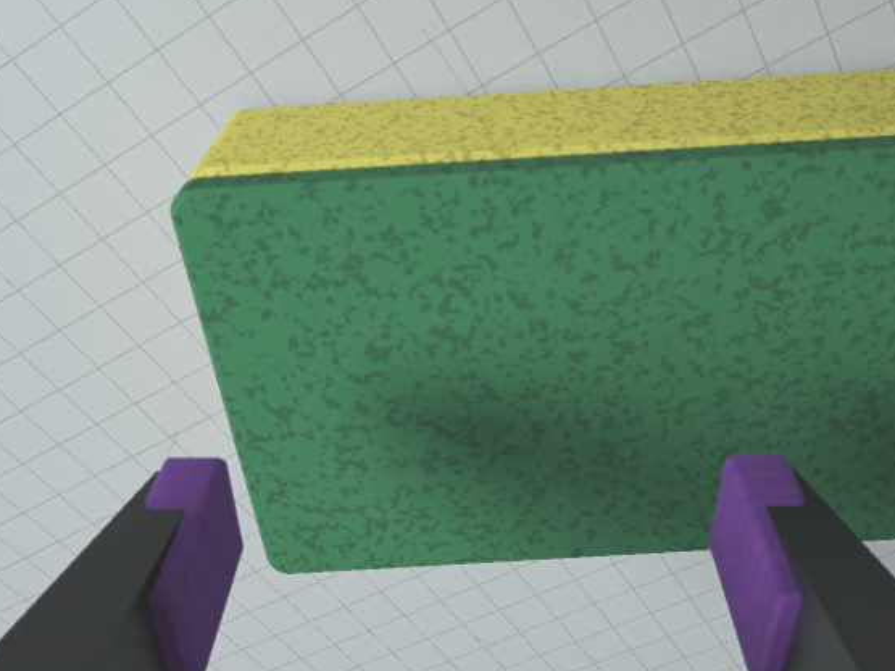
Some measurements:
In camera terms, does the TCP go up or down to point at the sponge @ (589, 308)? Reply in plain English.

I'd say up.

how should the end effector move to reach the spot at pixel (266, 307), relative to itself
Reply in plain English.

It's 2.9 centimeters to the left, 1.2 centimeters up and 2.6 centimeters forward.

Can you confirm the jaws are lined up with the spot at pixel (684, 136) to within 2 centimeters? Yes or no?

no

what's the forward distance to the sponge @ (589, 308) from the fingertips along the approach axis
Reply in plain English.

Approximately 2.6 centimeters.

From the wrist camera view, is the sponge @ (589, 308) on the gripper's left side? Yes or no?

no

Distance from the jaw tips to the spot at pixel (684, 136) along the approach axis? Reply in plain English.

3.5 centimeters along the approach axis.

